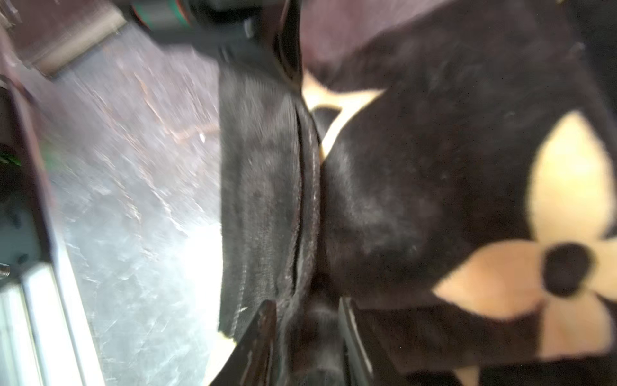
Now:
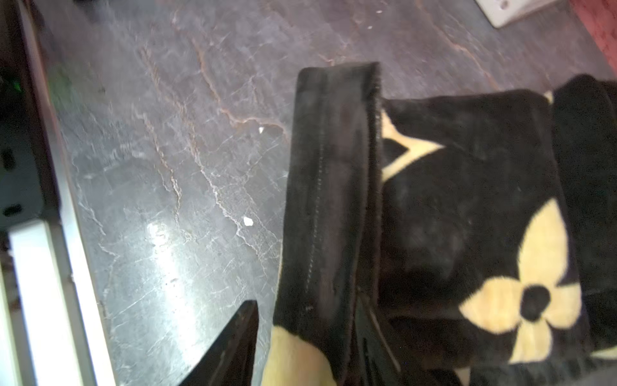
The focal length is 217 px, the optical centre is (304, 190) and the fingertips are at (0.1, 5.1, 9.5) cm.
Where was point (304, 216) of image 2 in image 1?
[234, 215]
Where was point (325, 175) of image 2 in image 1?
[250, 167]
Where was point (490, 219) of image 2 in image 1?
[475, 166]
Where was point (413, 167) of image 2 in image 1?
[350, 128]
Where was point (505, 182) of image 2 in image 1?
[487, 111]
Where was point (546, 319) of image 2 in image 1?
[594, 291]
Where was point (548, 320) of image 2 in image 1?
[597, 292]
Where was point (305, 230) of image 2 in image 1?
[237, 229]
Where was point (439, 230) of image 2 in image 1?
[396, 196]
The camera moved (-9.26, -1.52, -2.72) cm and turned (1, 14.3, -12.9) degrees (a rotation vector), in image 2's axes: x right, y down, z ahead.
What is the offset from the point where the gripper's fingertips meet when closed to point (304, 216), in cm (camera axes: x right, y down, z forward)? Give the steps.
Same point in image 1: (234, 215)
Lens distortion: small
Without the rotation = (234, 215) rotated by (-1, -14.3, 12.9) degrees = (163, 197)
Parallax in x = 163 - 304 = -141 px
Pixels from centre = 163 - 304 = -141 px
Depth = (focal length · move right - pixels from centre · move ahead) / parallax = (217 · (-9.26) - (-141) · (-2.72)) / (-141) = (-2009.42 - 383.52) / (-141) = -2392.94 / (-141) = 17.0 cm
Right of the camera = (x - centre x) · depth / focal length = (304 - 304) · 17.0 / 217 = 0.0 cm
Down from the camera = (y - centre y) · depth / focal length = (216 - 190) · 17.0 / 217 = 2.0 cm
Offset = (right, down, depth) - fingertips = (0.0, 2.0, 17.0) - (0.1, 5.1, 9.5) = (-0.1, -3.1, 7.5) cm
Between the fingers? no
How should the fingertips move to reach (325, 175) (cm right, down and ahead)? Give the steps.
Same point in image 1: (250, 167)
Lens distortion: small
Without the rotation = (250, 167) rotated by (-1, -14.3, 12.9) degrees = (195, 150)
Parallax in x = 195 - 325 = -130 px
Pixels from centre = 195 - 304 = -109 px
Depth = (focal length · move right - pixels from centre · move ahead) / parallax = (217 · (-9.26) - (-109) · (-2.72)) / (-130) = (-2009.42 - 296.48) / (-130) = -2305.9 / (-130) = 17.7 cm
Right of the camera = (x - centre x) · depth / focal length = (325 - 304) · 17.7 / 217 = 1.7 cm
Down from the camera = (y - centre y) · depth / focal length = (175 - 190) · 17.7 / 217 = -1.2 cm
Offset = (right, down, depth) - fingertips = (1.7, -1.2, 17.7) - (0.1, 5.1, 9.5) = (1.6, -6.3, 8.2) cm
Between the fingers? no
